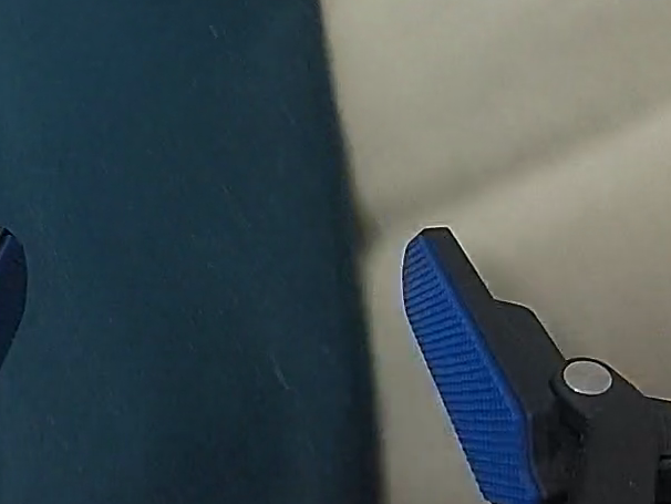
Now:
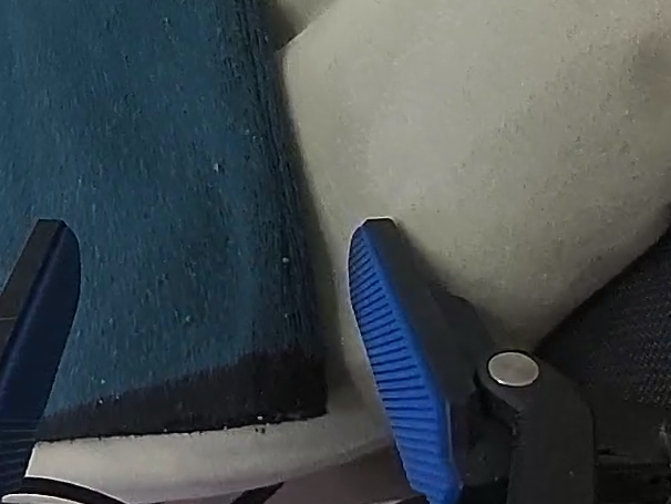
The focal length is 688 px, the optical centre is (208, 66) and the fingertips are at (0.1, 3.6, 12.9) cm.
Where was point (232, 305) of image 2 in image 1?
out of view
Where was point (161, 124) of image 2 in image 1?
[199, 297]
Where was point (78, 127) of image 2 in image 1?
[80, 258]
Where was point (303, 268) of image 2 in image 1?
out of view
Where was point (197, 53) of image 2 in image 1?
[262, 240]
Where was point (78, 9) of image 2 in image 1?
[97, 128]
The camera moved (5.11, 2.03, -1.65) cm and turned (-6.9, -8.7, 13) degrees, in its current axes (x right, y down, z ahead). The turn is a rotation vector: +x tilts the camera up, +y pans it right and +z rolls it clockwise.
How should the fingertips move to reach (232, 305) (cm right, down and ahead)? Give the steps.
Match in image 1: out of view, so can't triangulate
Depth ≈ 16.9 cm
Right of the camera ≈ 0.6 cm
Down from the camera ≈ 6.1 cm
From the fingertips = (right, down, depth) − fingertips = (0.6, 6.1, 16.9) − (0.1, 3.6, 12.9) = (0.5, 2.5, 4.0) cm
Would closing now pinch that exact spot? no
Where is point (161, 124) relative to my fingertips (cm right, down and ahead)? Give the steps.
Match in image 1: (199, 297)
Lens distortion: small
Without the rotation = (199, 297) rotated by (6.9, 8.7, -13) degrees = (344, 196)
Parallax in x = 344 − 161 = 183 px
Pixels from centre = 344 − 208 = 136 px
Depth = (focal length × move right − pixels from centre × move ahead) ÷ parallax = (688 × 5.11 − 136 × (-1.65)) ÷ 183 = (3515.68 − (-224.4)) ÷ 183 = 3740.08 ÷ 183 = 20.4 cm
Right of the camera = (x − centre x) × depth ÷ focal length = (161 − 208) × 20.4 ÷ 688 = -1.4 cm
Down from the camera = (y − centre y) × depth ÷ focal length = (124 − 66) × 20.4 ÷ 688 = 1.7 cm
From the fingertips = (right, down, depth) − fingertips = (-1.4, 1.7, 20.4) − (0.1, 3.6, 12.9) = (-1.5, -1.9, 7.5) cm
Would closing now pinch that exact spot? no
